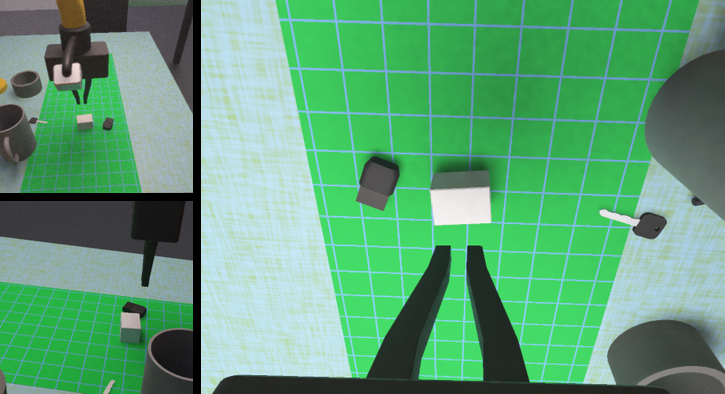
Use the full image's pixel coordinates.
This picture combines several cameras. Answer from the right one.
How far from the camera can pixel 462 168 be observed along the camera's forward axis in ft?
0.859

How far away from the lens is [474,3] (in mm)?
210

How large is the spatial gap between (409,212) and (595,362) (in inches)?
9.89

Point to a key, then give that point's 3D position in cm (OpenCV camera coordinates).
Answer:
(640, 224), at (13.9, 2.1, 27.7)

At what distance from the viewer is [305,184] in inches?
10.74

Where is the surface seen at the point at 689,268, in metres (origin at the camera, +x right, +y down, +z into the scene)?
(0.193, 0.061, 0.301)

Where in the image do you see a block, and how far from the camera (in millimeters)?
(461, 197), 242 millimeters

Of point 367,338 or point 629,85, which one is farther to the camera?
point 367,338

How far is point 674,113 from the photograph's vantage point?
0.681 ft

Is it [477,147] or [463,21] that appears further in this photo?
[477,147]

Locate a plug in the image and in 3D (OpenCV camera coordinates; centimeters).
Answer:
[377,182], at (-6.2, -1.0, 25.4)

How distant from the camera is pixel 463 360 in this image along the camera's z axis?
0.367 meters

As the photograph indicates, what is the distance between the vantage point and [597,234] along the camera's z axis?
286 millimetres

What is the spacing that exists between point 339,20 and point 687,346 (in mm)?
370

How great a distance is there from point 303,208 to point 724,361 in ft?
1.402

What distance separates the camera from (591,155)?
254 mm

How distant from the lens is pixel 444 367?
0.373m

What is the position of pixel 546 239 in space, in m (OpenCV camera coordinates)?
(0.068, 0.035, 0.290)

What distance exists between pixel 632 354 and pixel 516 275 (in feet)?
0.425

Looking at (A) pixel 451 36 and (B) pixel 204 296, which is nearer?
(A) pixel 451 36
